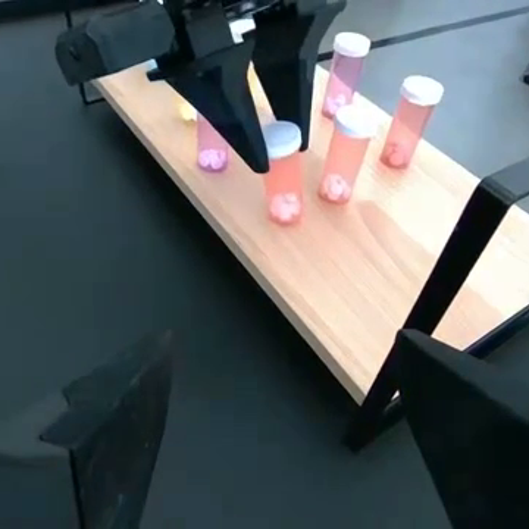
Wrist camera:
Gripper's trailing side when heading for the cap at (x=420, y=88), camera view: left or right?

left

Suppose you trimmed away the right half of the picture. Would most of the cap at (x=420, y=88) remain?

no

